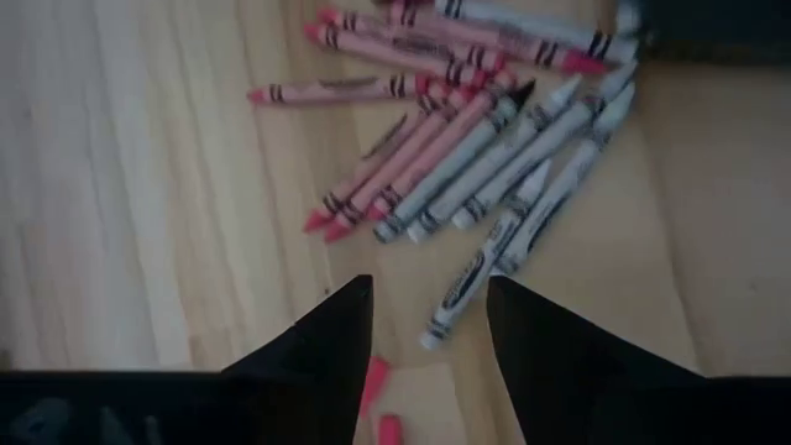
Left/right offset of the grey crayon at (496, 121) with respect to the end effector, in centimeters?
3.1 right
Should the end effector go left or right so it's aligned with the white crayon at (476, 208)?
right
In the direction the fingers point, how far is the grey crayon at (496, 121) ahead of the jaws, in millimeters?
75
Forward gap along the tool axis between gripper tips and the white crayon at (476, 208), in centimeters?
6.5
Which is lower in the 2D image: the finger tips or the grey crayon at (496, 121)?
the finger tips
